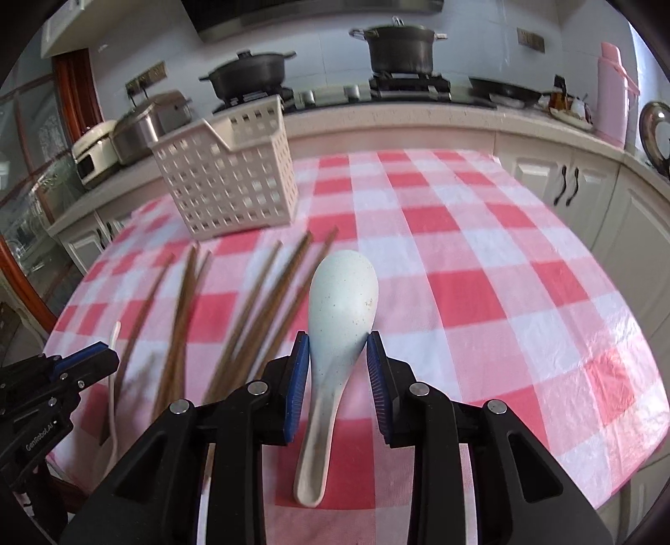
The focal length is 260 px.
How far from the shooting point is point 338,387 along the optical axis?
0.367 feet

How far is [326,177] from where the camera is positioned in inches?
15.48

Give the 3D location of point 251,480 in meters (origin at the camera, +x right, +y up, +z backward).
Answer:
(-0.019, -0.044, -0.041)

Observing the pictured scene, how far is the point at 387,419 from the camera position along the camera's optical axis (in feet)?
0.223

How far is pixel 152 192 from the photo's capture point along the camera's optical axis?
0.507m

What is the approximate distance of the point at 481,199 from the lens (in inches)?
11.66

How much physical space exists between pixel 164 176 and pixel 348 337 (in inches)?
11.08

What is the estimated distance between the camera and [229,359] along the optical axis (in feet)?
0.569

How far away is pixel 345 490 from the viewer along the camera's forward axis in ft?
0.344

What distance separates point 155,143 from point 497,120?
23.39 inches

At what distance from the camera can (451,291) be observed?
195 millimetres

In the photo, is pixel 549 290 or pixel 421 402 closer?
pixel 421 402

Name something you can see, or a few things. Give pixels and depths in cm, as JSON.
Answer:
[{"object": "pale ceramic spoon", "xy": [341, 310], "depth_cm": 11.1}]

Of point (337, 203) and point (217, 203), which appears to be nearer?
point (217, 203)

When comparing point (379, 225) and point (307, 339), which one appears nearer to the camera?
point (307, 339)

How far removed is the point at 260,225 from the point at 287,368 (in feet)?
0.786

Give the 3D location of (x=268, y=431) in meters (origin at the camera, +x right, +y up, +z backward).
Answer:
(-0.019, -0.044, -0.062)

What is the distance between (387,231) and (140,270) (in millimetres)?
333
